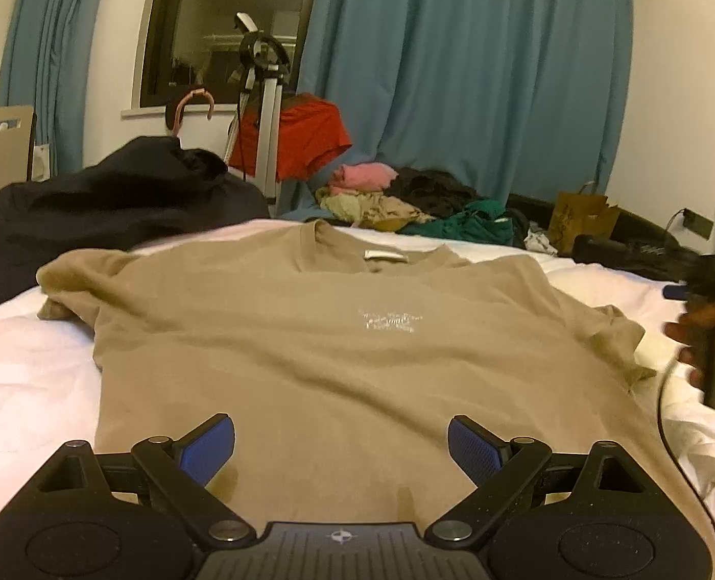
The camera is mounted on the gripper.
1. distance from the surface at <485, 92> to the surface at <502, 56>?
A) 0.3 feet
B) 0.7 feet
B) 0.7 feet
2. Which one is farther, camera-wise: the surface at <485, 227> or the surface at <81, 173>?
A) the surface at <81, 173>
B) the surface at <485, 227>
B) the surface at <485, 227>
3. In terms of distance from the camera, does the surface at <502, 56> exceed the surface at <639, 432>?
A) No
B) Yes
B) Yes
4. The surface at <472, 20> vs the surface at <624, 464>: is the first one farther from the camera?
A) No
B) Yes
B) Yes
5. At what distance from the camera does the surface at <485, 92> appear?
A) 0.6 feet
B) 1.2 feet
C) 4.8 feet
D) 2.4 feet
C) 4.8 feet
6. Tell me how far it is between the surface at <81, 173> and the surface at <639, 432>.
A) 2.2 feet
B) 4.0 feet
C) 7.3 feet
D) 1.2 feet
A) 2.2 feet
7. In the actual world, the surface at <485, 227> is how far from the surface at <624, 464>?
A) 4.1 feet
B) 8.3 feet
A) 4.1 feet
